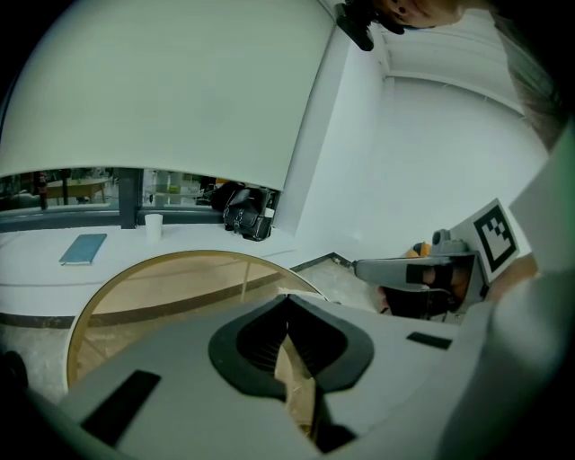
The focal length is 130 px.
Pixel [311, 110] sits 76.9 centimetres from the camera.
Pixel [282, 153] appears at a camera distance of 82.1 centimetres.
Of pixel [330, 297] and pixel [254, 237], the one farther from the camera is pixel [330, 297].
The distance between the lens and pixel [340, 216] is 135.7 centimetres.
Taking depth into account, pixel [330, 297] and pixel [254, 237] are 80.3 centimetres apart.
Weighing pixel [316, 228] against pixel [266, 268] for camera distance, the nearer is pixel [266, 268].
